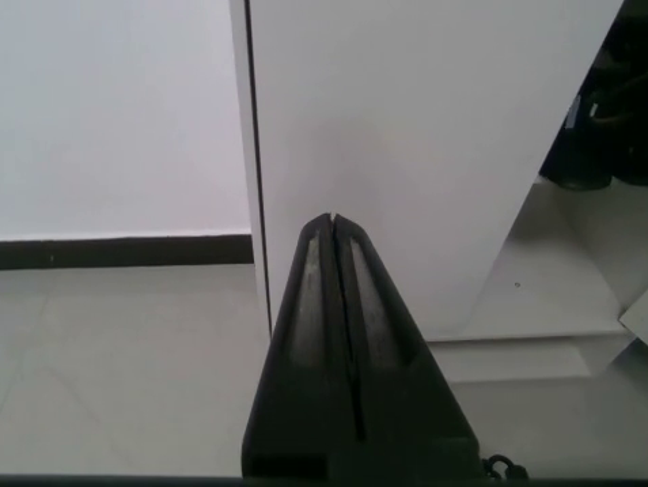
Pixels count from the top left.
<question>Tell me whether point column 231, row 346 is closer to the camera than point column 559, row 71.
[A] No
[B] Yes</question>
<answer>A</answer>
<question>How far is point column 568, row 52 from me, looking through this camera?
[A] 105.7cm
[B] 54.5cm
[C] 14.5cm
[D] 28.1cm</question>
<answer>D</answer>
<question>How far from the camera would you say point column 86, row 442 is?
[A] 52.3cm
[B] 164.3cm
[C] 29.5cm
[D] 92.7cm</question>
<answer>A</answer>
